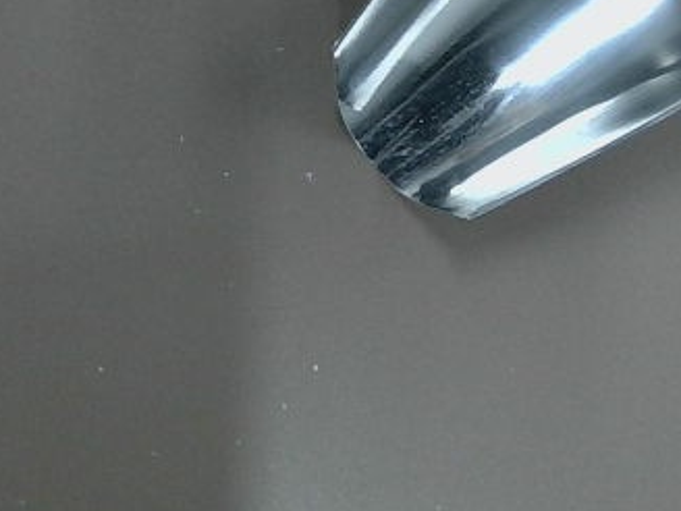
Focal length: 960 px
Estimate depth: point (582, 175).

31 centimeters

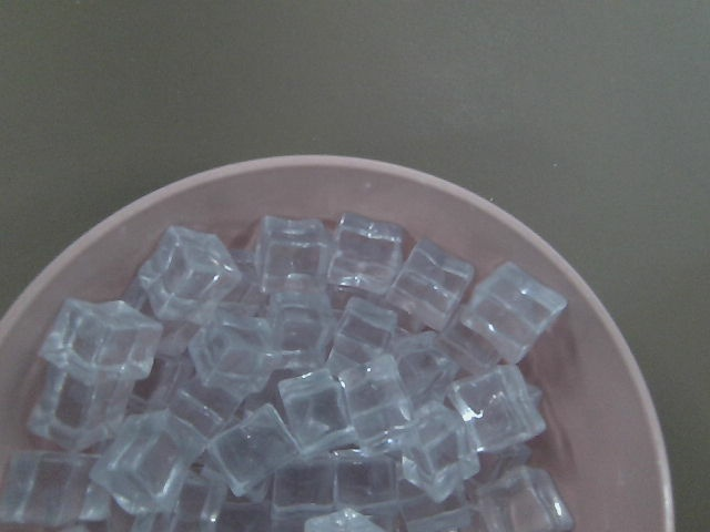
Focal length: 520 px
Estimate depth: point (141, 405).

17 centimeters

